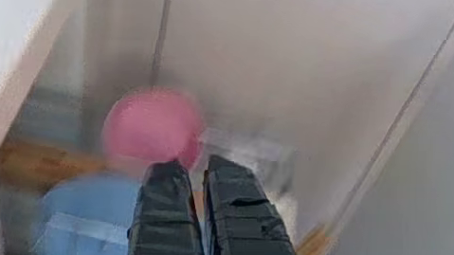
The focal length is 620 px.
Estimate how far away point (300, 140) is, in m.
0.840
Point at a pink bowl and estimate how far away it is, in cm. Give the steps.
Position in the image: (154, 126)
Edges: (105, 119), (202, 132)
Apparent span = sqrt((202 - 105)^2 + (132 - 119)^2) = 98 px
Physical span: about 11.5 cm
Depth = focal length * physical span / apparent span = 620 * 11.5 / 98 = 72.8 cm
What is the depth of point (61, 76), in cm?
77.9
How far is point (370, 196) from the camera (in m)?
0.847
